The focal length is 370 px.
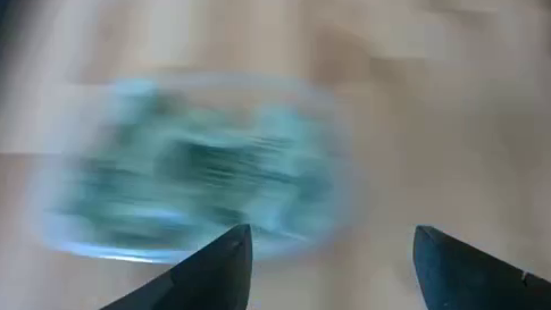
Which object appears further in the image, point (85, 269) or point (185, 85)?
point (185, 85)

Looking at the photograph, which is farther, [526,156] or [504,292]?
[526,156]

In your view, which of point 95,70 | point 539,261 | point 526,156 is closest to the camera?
point 539,261

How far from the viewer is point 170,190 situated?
181mm

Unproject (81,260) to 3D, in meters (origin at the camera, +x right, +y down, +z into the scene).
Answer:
(-0.109, 0.060, 0.210)

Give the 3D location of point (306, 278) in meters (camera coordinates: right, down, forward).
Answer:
(0.017, 0.067, 0.194)

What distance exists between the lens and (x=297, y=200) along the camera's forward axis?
17.0cm

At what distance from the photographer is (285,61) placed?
0.266 m

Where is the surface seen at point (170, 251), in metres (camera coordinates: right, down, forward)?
(-0.047, 0.044, 0.168)

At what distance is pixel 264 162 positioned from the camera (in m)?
0.181

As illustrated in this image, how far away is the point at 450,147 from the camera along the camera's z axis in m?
0.224

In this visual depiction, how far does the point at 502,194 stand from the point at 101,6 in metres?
0.321

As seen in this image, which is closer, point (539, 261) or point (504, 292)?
point (504, 292)

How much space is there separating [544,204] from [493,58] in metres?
0.111

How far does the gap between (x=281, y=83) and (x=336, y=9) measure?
0.267ft

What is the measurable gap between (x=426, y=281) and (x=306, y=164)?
0.095 meters

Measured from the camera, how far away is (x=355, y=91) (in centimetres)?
25.0

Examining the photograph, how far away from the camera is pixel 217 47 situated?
0.277m

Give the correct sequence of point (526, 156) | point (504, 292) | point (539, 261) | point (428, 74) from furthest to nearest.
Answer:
point (428, 74) → point (526, 156) → point (539, 261) → point (504, 292)

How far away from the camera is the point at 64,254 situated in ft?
0.695

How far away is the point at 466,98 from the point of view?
0.787ft

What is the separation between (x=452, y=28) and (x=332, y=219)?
0.175 meters

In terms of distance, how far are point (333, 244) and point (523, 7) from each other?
0.238 m
